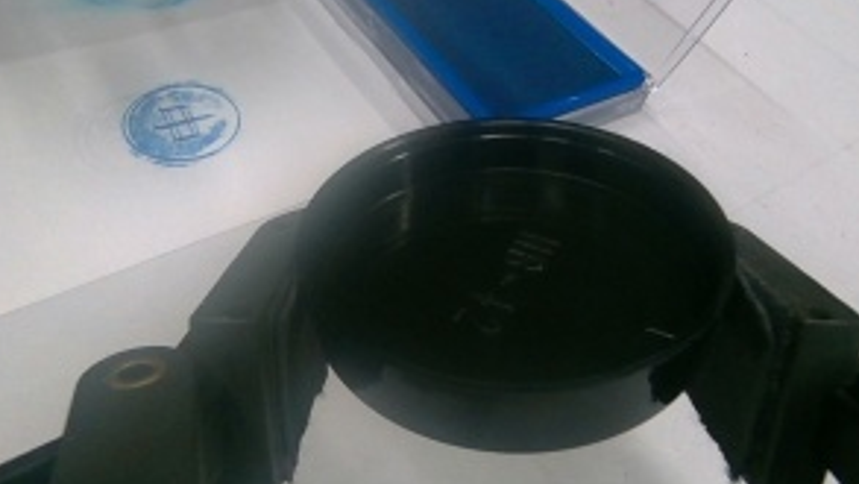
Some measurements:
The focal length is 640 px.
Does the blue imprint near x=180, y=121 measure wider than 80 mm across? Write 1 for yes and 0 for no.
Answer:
0
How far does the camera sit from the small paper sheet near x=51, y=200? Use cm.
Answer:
About 19.4 cm.
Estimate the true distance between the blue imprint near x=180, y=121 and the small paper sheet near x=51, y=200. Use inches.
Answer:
About 2.0 in.
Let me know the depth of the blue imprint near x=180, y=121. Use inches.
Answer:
About 8.8 in.
